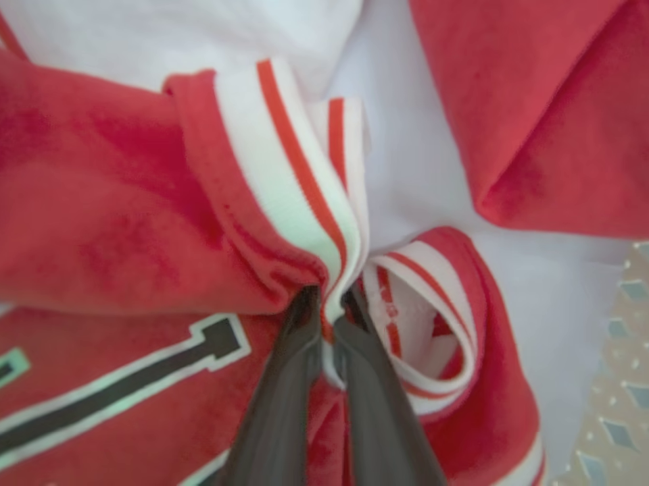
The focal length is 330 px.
[request] What's the range from the camera to the point at [203, 42]? Use a full sentence.
[reply] The depth of the point at [203, 42] is 4.2 in.
[request] Depth estimate for the point at [355, 54], please. Use a full sentence.
[reply] The picture puts the point at [355, 54] at a depth of 4.4 in.
[request] Find the distance between the point at [345, 71] and the camera. Use a full sentence.
[reply] In camera coordinates, the point at [345, 71] has a depth of 4.4 in.
[request] how about the point at [349, 40], is it farther than 2 in from the camera
True or false?
[reply] true
[request] Given 9 in, is the point at [244, 58] nearer the camera than that? True or false?
[reply] true
[request] Please determine how far apart the point at [321, 67] and the point at [349, 40] are. Use a full sentence.
[reply] A string stretched from the point at [321, 67] to the point at [349, 40] would measure 0.5 in.
[request] Camera distance of the point at [269, 21]? Use a full sentence.
[reply] The camera sees the point at [269, 21] at a depth of 4.1 in.
[request] Along the viewing direction, how far away is the point at [321, 67]? Use a full sentence.
[reply] The point at [321, 67] sits 4.3 in from the camera.
